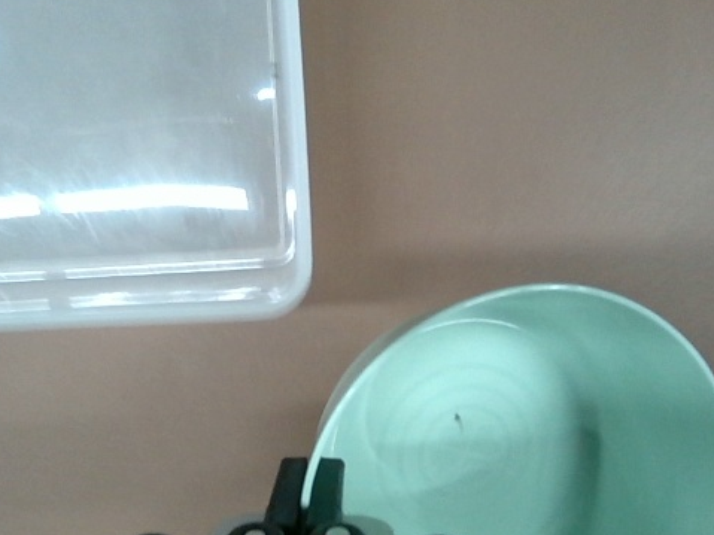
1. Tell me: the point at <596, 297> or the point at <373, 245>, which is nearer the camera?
point at <596, 297>
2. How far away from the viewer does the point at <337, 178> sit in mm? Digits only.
264
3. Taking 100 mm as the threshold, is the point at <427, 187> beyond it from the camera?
yes
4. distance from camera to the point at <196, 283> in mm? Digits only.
264
